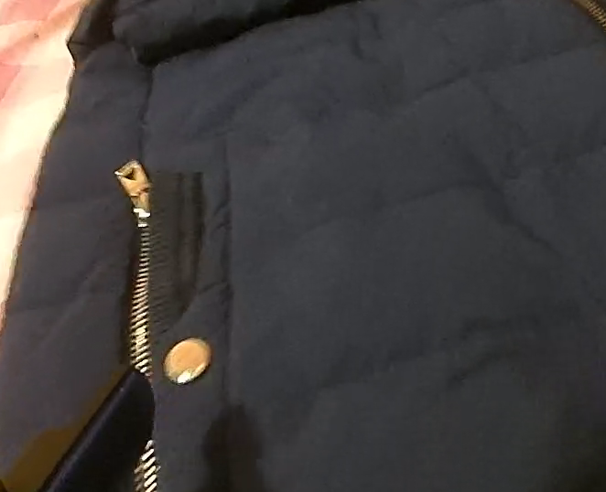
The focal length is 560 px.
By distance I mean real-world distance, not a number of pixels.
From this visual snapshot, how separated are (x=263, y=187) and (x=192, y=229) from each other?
0.026 metres

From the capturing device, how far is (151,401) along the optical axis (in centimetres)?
11.3

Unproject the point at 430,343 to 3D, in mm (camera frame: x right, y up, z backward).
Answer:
(29, -23, -128)

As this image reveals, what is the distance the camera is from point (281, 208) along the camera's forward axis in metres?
0.171

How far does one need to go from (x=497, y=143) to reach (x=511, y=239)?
0.125ft

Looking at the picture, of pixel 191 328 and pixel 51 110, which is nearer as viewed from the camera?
pixel 191 328

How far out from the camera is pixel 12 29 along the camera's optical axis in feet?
1.273

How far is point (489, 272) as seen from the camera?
137 mm

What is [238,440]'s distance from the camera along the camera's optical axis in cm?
12.5

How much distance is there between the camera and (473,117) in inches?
6.88

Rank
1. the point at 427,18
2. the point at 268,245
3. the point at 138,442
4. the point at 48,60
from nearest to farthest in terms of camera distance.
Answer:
the point at 138,442
the point at 268,245
the point at 427,18
the point at 48,60

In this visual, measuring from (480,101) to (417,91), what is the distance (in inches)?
0.93

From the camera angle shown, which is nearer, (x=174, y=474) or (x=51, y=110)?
(x=174, y=474)

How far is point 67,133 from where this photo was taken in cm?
24.4

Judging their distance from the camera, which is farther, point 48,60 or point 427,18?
point 48,60

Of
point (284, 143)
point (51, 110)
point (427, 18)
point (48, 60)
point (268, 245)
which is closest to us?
point (268, 245)

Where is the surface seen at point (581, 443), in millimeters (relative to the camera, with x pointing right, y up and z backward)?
(56, -42, -101)

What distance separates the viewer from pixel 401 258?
0.147m

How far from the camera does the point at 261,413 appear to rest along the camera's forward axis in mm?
127

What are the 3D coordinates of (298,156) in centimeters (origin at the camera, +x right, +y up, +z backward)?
(-0.2, 2.9, -18.5)

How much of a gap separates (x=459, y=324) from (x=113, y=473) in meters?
0.084
